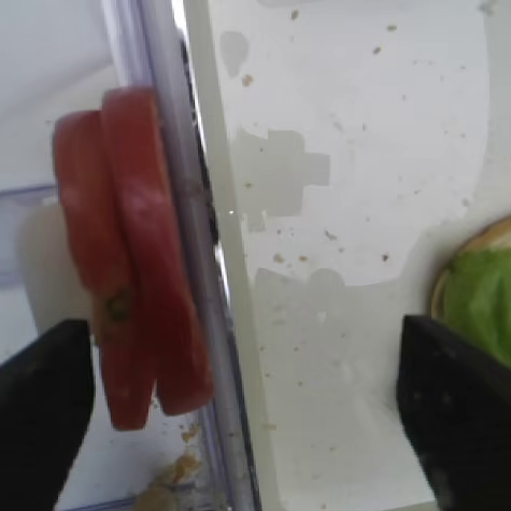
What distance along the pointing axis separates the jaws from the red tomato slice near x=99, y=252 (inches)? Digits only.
0.8

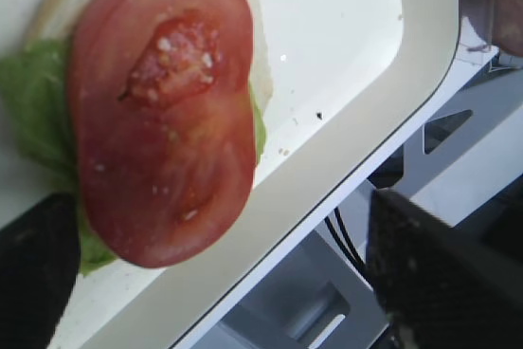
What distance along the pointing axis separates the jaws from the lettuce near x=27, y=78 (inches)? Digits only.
0.3

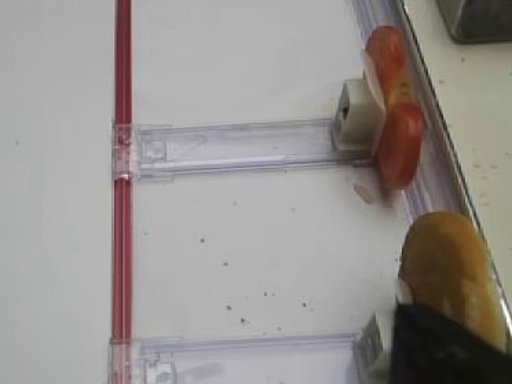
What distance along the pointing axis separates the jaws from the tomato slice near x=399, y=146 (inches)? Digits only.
8.9

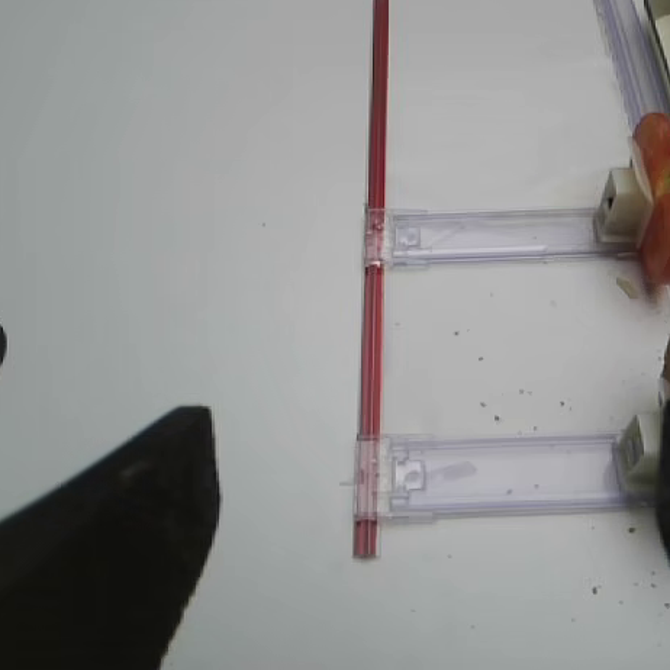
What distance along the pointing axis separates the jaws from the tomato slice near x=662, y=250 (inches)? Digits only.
9.0

